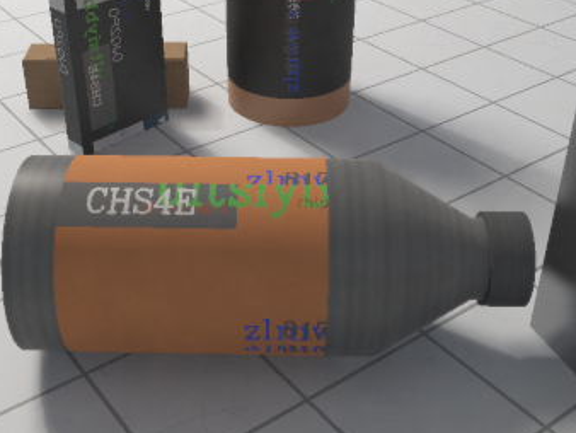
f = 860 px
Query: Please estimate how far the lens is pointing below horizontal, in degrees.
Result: 35°
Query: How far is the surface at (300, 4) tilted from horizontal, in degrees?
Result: 90°
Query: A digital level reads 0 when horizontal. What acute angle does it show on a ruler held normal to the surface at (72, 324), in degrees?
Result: 6°
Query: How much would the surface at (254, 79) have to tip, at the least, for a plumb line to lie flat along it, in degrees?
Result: 0°
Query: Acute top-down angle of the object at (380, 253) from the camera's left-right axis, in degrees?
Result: 0°
